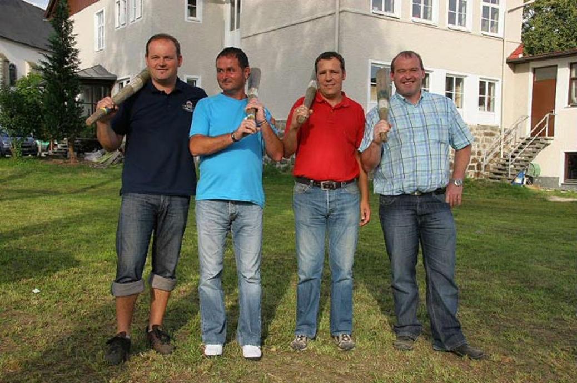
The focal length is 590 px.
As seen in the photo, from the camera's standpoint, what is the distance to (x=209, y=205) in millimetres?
3992

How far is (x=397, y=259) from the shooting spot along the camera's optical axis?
4.39 metres

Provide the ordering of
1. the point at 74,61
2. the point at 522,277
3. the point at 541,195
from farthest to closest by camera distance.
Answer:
the point at 74,61
the point at 541,195
the point at 522,277

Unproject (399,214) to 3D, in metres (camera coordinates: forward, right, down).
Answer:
(4.34, 0.82, 0.17)

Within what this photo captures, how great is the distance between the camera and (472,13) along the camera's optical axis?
2156 centimetres

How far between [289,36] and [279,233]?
42.1ft

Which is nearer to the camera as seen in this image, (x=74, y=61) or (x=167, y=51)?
(x=167, y=51)

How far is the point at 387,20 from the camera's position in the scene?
63.9ft

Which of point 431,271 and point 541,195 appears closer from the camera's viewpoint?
point 431,271

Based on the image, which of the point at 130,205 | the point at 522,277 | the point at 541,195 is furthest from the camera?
the point at 541,195

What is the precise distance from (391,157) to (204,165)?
1.37 m

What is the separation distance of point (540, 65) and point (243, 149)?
21765 millimetres

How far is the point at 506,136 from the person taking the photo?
23.1m

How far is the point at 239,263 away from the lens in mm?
4113

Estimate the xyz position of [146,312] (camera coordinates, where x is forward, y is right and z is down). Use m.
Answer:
(5.11, -1.23, 1.05)

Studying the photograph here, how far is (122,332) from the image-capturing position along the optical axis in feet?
13.5

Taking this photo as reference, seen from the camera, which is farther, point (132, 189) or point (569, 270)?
point (569, 270)

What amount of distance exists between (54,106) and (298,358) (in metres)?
21.0

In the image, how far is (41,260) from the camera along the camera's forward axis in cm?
693

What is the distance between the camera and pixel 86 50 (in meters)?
31.4

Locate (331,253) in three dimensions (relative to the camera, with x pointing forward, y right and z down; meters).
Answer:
(4.39, 0.32, 0.46)

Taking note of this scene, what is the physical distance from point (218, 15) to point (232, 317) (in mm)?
21409

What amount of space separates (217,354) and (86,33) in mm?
30580
